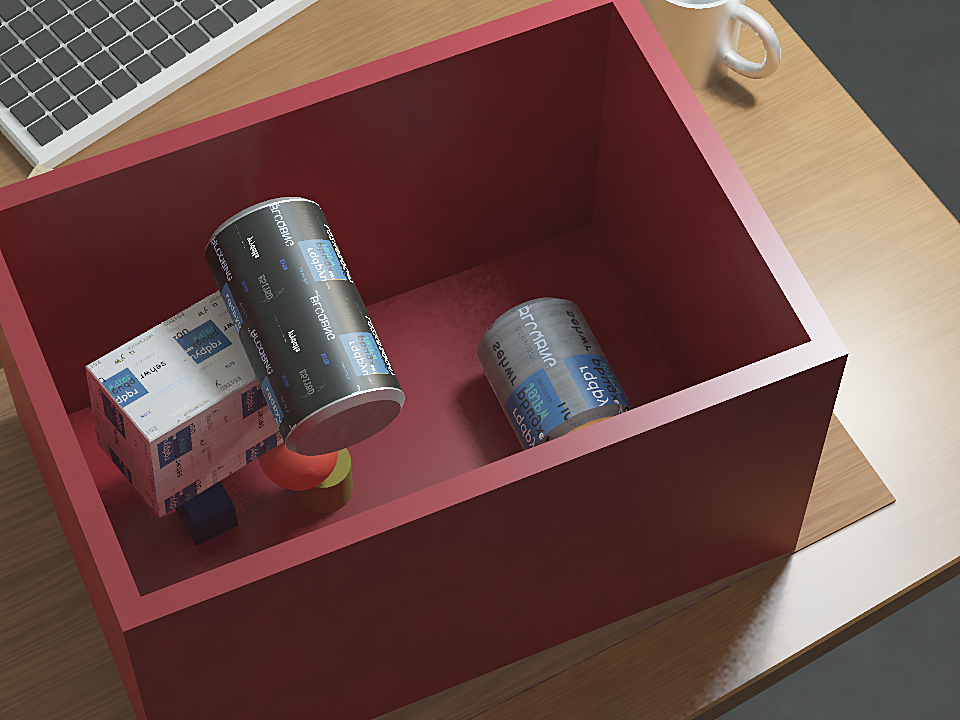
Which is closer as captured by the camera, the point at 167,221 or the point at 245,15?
the point at 167,221

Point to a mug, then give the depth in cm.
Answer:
(711, 38), 154.1 cm

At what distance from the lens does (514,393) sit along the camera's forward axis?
4.609 ft

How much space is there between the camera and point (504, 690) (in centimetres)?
137.0

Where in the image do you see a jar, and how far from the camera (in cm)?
(549,371), 139.5 cm

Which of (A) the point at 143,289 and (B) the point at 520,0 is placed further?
(B) the point at 520,0

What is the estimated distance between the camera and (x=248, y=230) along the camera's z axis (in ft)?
4.162

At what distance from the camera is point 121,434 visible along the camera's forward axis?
1.302m

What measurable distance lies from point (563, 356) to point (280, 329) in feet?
0.687

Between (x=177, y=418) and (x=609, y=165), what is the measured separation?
32.3cm

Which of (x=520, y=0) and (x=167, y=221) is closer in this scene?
(x=167, y=221)

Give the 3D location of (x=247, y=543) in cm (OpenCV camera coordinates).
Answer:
(-13.3, 10.5, 141.1)

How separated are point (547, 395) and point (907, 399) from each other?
0.230 metres

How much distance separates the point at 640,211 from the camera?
1.422 m

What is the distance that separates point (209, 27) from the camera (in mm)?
1585

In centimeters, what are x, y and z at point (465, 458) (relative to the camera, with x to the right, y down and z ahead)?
(-0.8, 5.7, 144.0)

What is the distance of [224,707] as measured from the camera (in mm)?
1264

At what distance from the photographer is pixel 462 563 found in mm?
1241

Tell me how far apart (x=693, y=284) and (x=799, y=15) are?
141.5 cm
